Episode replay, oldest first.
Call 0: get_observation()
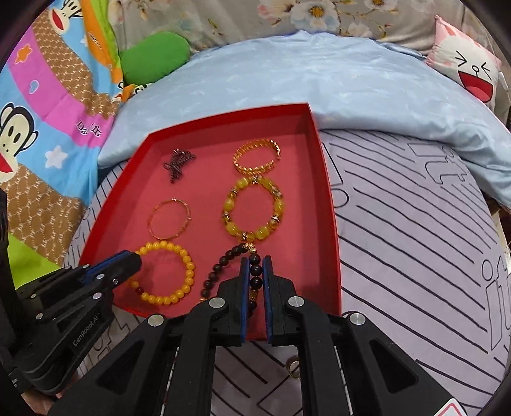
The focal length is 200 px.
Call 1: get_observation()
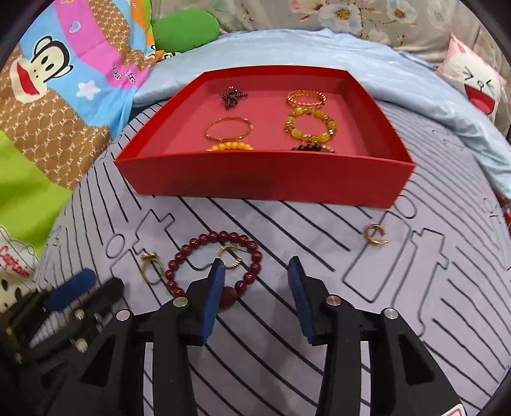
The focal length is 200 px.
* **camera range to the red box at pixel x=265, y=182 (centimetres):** 13.7
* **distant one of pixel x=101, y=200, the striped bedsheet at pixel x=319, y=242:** pixel x=101, y=200
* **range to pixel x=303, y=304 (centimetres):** 8.1
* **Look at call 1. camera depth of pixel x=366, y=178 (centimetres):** 11.5
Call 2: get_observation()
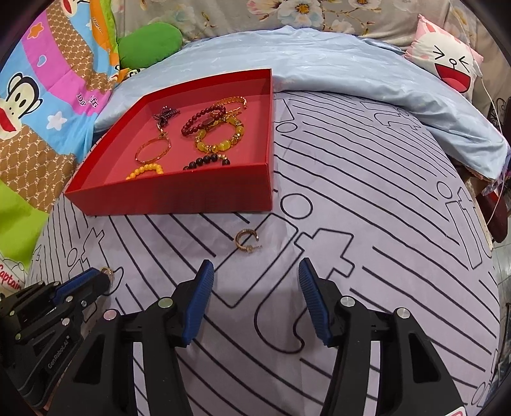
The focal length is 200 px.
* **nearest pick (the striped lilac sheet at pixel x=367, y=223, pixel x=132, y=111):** striped lilac sheet at pixel x=367, y=223
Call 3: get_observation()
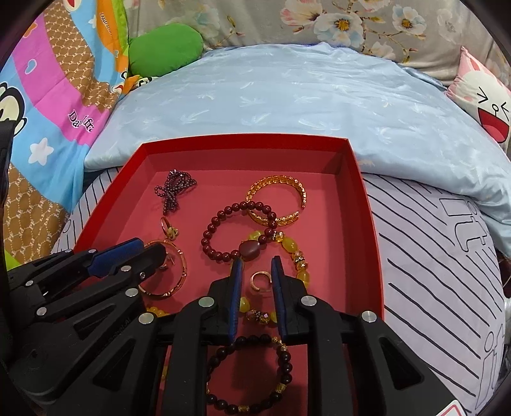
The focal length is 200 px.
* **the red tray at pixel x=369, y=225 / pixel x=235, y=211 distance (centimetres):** 11.3
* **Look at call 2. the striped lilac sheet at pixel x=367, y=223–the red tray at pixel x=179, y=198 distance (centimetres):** 14.9
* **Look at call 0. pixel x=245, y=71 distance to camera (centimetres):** 37.4
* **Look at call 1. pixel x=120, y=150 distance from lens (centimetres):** 24.2
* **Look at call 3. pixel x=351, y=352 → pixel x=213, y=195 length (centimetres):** 18.3
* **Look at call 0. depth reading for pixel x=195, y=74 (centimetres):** 46.5
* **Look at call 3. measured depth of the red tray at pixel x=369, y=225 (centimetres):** 11.3
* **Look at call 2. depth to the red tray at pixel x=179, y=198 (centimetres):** 14.6
